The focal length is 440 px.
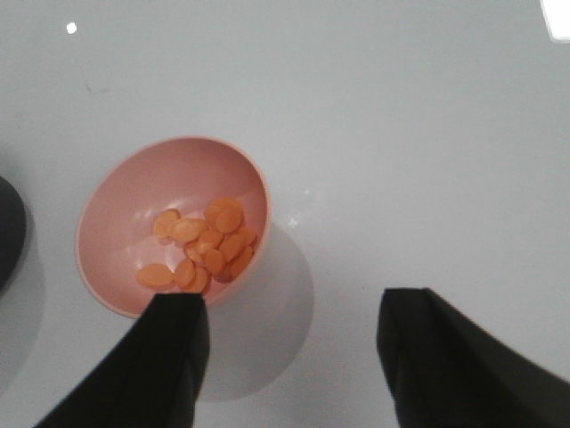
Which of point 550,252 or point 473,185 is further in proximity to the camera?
point 473,185

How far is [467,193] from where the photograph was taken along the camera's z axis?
32.9 centimetres

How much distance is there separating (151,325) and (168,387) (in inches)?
0.82

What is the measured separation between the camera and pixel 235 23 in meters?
0.459

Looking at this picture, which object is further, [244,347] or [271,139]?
[271,139]

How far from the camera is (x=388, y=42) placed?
16.18 inches

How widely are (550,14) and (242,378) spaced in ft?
1.324

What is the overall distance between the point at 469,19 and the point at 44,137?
0.416 meters

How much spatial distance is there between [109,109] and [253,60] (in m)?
0.148

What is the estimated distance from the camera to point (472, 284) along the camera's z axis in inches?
11.70

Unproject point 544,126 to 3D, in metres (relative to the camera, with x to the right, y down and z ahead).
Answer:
(0.204, -0.060, 0.344)

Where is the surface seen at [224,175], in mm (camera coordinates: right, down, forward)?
(-45, -22, 337)

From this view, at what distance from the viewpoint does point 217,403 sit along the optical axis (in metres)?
0.289

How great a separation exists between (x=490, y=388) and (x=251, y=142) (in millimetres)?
328

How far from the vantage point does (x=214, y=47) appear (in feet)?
1.466

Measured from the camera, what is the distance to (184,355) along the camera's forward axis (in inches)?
3.32

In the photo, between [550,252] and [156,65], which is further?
[156,65]

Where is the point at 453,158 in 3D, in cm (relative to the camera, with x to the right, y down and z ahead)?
(13.3, -3.5, 34.4)

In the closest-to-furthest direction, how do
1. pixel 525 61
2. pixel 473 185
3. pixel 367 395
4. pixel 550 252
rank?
pixel 367 395
pixel 550 252
pixel 473 185
pixel 525 61

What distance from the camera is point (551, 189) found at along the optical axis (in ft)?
1.049

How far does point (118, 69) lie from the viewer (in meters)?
0.455

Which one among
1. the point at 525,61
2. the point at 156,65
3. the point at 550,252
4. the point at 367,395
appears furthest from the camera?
the point at 156,65

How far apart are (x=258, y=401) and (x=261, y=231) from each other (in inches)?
4.34
